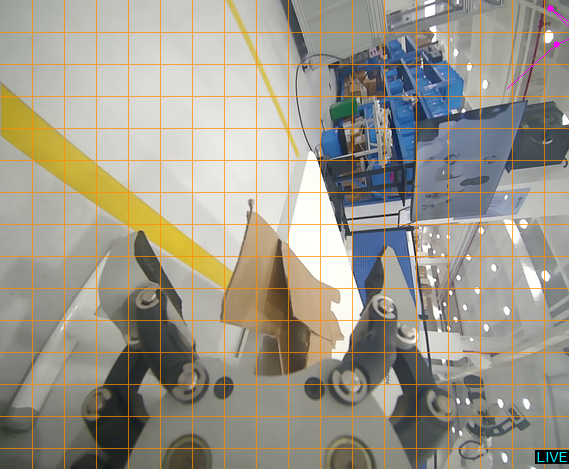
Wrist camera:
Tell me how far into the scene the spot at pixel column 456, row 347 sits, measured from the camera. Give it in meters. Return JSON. {"result_m": 4.09}
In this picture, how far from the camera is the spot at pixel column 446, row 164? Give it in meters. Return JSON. {"result_m": 1.99}
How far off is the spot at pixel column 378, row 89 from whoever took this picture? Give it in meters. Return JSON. {"result_m": 4.33}
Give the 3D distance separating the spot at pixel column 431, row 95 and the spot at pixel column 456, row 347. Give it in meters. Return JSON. {"result_m": 4.76}
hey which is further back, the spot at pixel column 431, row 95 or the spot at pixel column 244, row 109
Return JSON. {"result": "spot at pixel column 431, row 95"}
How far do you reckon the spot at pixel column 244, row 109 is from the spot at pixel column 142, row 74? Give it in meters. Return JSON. {"result_m": 0.69}
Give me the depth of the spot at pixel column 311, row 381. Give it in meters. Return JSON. {"result_m": 0.06}
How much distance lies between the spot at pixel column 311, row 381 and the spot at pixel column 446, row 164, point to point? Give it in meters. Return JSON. {"result_m": 2.68}
